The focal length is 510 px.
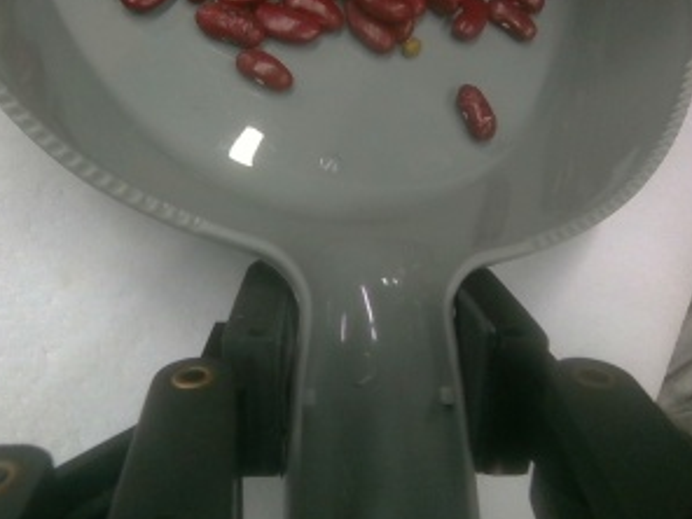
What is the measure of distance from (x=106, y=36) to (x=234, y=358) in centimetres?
7.9

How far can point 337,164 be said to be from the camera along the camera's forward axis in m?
0.119

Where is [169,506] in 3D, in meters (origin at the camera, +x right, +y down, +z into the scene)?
(-0.017, 0.024, 0.049)

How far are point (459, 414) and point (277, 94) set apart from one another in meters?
0.083

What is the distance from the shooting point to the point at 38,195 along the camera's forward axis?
0.355 feet

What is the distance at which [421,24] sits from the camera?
0.470 ft

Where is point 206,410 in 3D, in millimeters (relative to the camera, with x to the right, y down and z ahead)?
(-17, 19, 62)

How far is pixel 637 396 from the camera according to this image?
0.219ft

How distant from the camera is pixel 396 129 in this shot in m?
0.129

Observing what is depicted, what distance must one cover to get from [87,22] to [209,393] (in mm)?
86

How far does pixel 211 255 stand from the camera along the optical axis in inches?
3.91

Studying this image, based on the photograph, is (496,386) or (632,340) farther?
(632,340)

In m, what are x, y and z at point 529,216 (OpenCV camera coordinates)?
(0.039, -0.009, 0.112)

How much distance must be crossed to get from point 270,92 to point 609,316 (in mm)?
107

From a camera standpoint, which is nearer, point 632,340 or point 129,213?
point 129,213

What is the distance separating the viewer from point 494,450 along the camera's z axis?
76 millimetres

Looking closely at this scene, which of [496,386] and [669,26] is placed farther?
[669,26]

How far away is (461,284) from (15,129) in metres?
0.103

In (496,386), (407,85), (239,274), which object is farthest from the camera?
(407,85)

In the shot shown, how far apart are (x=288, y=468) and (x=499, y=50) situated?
0.417 ft

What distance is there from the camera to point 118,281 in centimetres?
10.8

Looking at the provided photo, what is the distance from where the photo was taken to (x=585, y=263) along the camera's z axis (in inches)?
5.64

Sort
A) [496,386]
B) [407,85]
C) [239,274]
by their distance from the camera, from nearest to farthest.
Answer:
[496,386]
[239,274]
[407,85]
